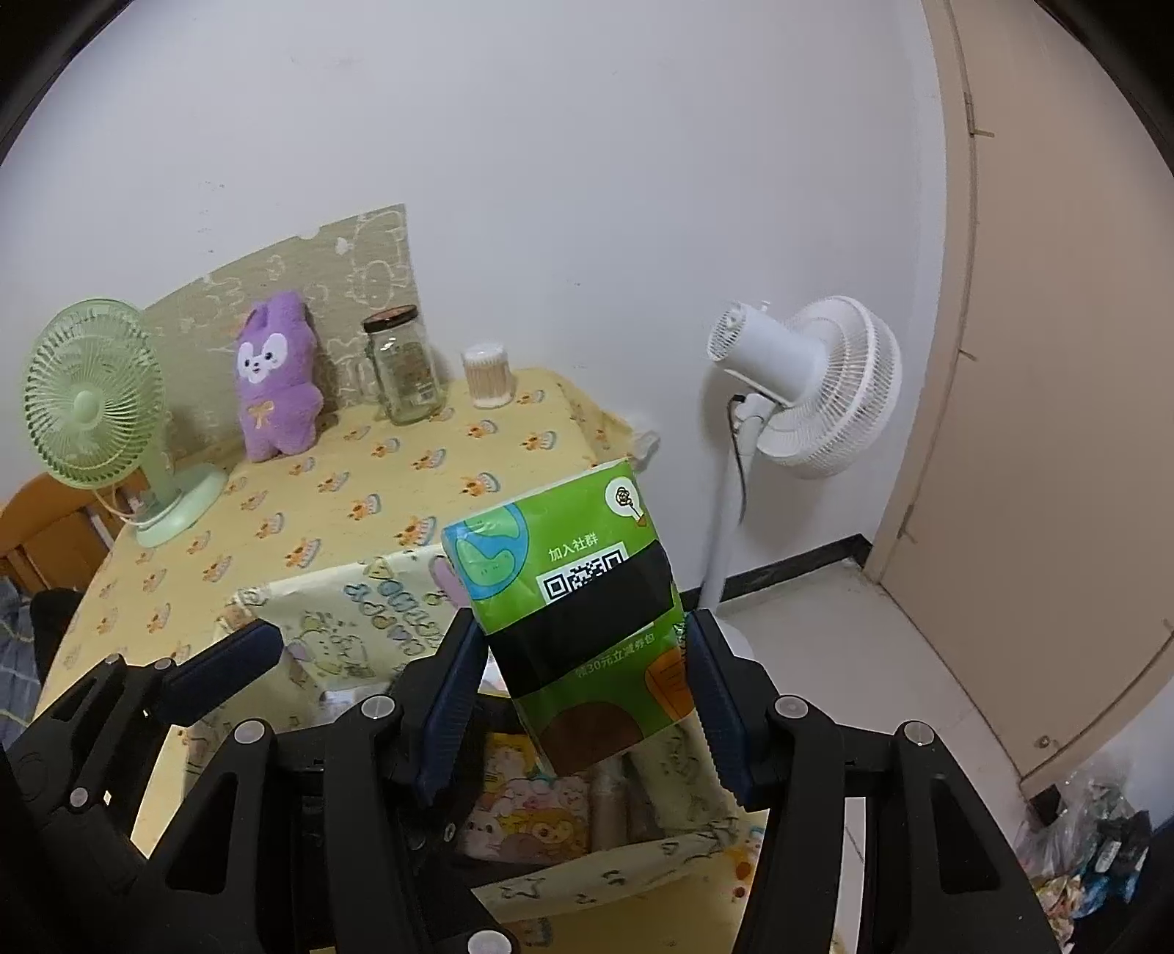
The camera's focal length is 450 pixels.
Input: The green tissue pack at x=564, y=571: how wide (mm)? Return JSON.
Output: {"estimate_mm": 48}
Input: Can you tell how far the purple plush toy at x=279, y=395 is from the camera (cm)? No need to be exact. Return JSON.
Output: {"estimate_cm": 47}
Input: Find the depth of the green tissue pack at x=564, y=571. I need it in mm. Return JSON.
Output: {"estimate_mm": 107}
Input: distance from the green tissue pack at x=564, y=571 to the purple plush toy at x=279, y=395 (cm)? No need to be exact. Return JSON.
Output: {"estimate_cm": 55}
